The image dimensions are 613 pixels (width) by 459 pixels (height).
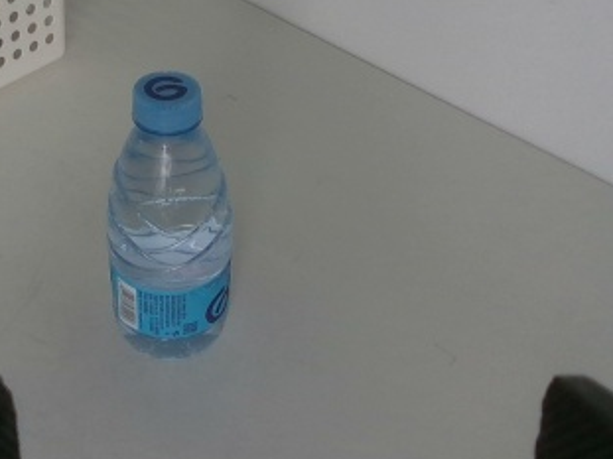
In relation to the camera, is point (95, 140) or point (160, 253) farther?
point (95, 140)

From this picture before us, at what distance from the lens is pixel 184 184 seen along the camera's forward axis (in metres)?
0.411

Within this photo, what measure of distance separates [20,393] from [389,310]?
0.220m

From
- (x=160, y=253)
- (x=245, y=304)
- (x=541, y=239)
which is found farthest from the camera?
(x=541, y=239)

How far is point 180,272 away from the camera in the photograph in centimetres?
43.2

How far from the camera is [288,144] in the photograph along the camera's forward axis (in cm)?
65.8

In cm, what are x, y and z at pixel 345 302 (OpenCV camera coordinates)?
(2.4, 4.4, 54.9)

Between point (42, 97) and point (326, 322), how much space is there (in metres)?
0.300

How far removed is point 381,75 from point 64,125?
0.856 ft

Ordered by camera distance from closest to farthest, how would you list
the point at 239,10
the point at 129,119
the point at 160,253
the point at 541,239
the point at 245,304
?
the point at 160,253
the point at 245,304
the point at 541,239
the point at 129,119
the point at 239,10

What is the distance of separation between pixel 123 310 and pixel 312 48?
368 millimetres

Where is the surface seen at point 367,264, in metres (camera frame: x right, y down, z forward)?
(0.039, 0.022, 0.573)

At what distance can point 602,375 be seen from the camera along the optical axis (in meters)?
0.526

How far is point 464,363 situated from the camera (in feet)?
1.715

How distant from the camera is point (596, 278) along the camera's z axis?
0.582 m

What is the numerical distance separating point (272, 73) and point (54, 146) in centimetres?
19.4

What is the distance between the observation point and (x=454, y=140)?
678mm

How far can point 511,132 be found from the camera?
684 mm

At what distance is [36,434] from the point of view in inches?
18.13

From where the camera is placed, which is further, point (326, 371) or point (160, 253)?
point (326, 371)

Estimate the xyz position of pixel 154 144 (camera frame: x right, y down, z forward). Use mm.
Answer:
(-68, -38, 397)

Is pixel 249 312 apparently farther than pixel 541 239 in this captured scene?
No

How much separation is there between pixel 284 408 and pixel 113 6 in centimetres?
44.6
